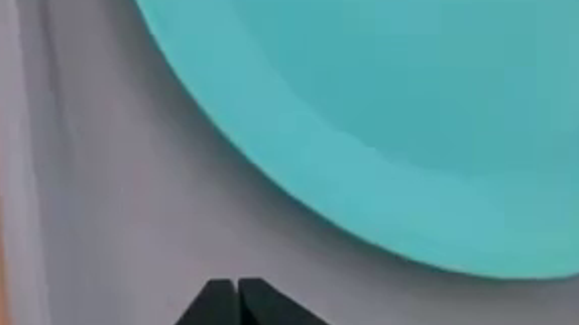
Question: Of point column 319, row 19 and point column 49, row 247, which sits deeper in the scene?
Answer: Point column 319, row 19

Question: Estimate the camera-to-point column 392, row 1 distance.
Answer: 26.0 cm

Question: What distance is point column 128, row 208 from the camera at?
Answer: 18.9 cm

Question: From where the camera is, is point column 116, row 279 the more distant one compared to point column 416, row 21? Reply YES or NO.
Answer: NO

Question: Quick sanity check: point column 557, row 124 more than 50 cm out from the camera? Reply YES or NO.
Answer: NO

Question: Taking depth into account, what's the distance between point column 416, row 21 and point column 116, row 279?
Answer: 15.1 cm

